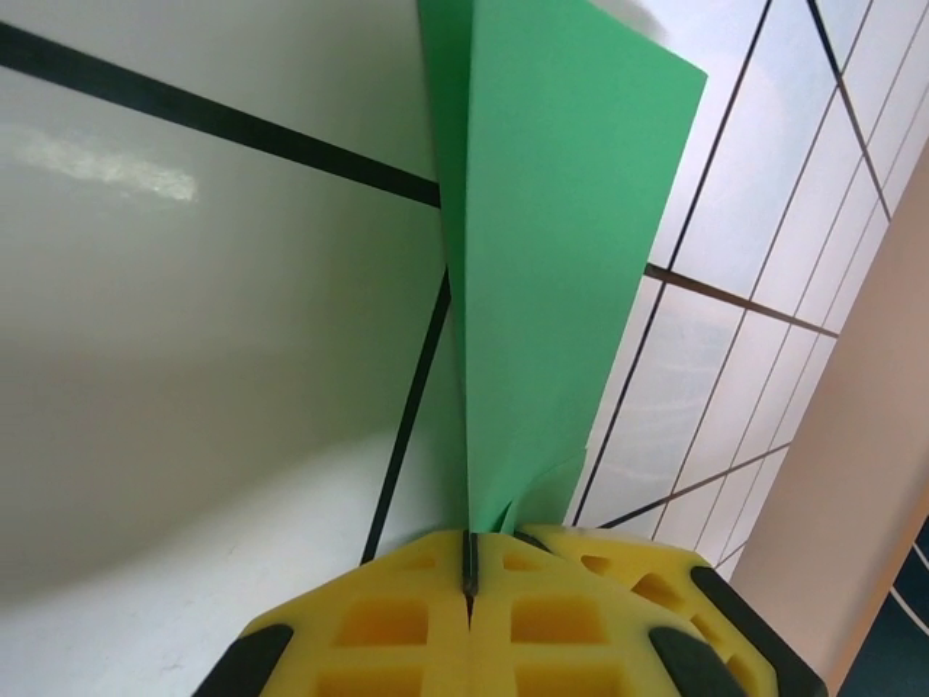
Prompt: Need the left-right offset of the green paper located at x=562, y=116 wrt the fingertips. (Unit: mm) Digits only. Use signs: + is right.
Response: 18

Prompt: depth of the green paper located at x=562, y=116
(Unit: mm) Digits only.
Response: 114

